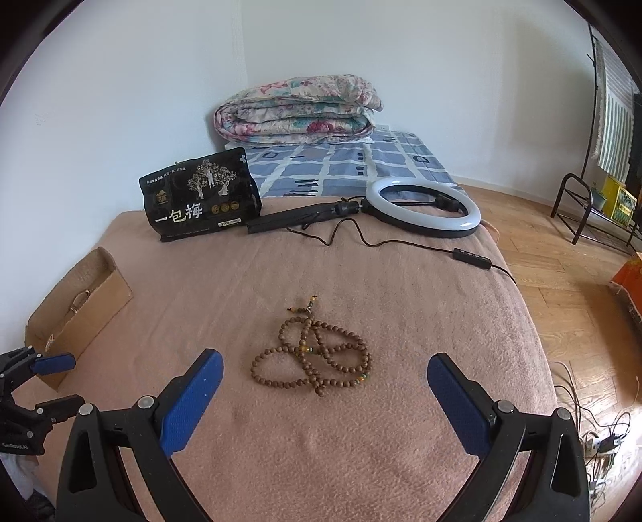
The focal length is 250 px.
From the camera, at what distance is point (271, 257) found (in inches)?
14.93

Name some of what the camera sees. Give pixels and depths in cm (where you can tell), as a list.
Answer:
- folded quilt (297, 109): 87.2 cm
- brown wooden bead necklace (305, 366)
- black snack bag (201, 201): 41.3 cm
- ring light (423, 207)

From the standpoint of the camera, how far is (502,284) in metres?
0.31

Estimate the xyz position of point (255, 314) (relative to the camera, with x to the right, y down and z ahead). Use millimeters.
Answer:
(-85, 44, 298)

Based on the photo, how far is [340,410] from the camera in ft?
0.68

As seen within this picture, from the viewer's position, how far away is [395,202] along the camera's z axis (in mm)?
480

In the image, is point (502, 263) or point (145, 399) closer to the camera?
point (145, 399)

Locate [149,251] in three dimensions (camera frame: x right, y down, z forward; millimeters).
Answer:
(-368, -58, 427)

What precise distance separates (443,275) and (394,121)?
1330 millimetres

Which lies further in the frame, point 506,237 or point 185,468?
point 506,237

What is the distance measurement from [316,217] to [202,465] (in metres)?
0.41

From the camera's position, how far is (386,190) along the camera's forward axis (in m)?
0.53

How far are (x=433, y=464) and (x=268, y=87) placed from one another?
1.23 meters

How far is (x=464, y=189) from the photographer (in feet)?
4.41

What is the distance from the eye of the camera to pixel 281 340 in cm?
26.7

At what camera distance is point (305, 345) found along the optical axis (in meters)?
0.26

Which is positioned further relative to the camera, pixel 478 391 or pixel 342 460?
pixel 342 460

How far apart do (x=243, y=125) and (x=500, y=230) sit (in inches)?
52.91
